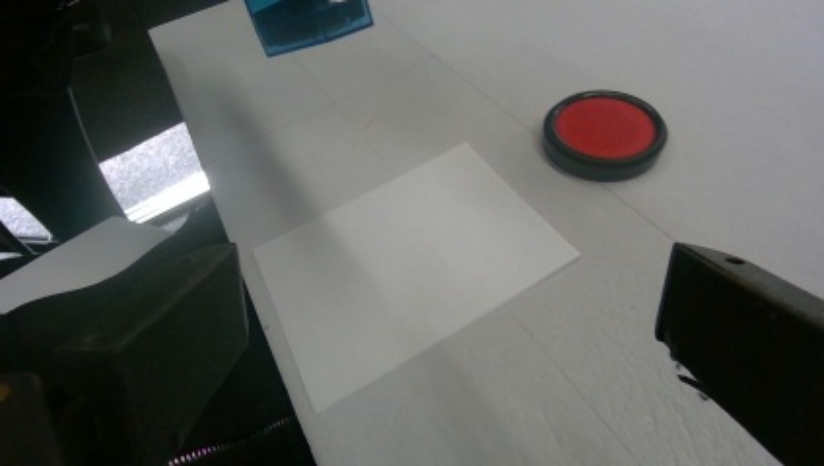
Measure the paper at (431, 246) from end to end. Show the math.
Real span ≈ 14.6 cm
Endpoints: (285, 332), (517, 197)
Apparent span = √((517 - 285)² + (332 - 197)²) = 268 px
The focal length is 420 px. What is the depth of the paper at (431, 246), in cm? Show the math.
Depth = focal length × real span / apparent span = 420 × 14.6 / 268 = 22.9 cm
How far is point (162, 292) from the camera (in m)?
0.067
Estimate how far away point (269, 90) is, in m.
0.343
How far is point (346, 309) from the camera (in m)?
0.216
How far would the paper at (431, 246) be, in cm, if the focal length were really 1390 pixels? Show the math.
Depth = focal length × real span / apparent span = 1390 × 14.6 / 268 = 75.7 cm
